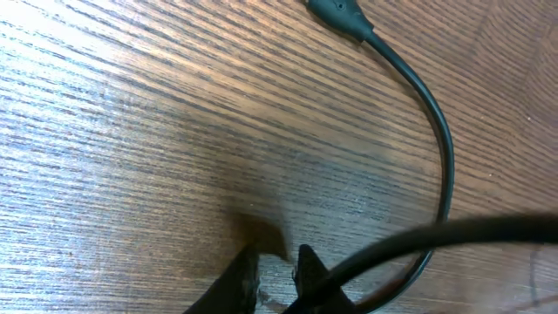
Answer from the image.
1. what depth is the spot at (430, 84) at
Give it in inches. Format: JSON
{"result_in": 4.3}
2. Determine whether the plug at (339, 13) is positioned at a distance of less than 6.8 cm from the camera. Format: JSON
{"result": false}
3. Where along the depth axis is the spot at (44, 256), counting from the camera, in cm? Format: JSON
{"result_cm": 7.7}
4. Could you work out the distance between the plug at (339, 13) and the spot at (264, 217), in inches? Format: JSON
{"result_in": 2.8}
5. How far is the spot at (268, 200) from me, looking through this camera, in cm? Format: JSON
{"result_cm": 9.6}
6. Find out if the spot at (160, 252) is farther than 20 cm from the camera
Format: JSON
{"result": false}
